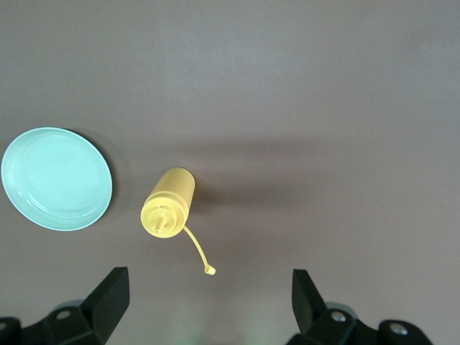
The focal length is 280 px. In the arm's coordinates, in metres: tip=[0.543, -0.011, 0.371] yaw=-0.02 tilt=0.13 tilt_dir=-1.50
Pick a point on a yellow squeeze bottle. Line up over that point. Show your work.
Yellow squeeze bottle: pixel (167, 206)
Where the gripper would land: (221, 157)
Error right in the image ≈ -0.072 m
Error up in the image ≈ -0.035 m
Image right, in the arm's axes = (cos(yaw), sin(yaw)) = (cos(-0.02), sin(-0.02)) = (1.000, -0.020)
Image up, in the arm's axes = (-sin(yaw), cos(yaw)) = (0.020, 1.000)
Move = error right * image right + error up * image up = -0.072 * (1.000, -0.020) + (-0.035) * (0.020, 1.000) = (-0.073, -0.034) m
New position = tip + move = (0.543, -0.011) + (-0.073, -0.034) = (0.470, -0.045) m
Length of the move = sqrt((-0.073)^2 + (-0.034)^2) = 0.081 m
Lined up before the move (within 0.02 m)? 0.081 >= 0.02, so no
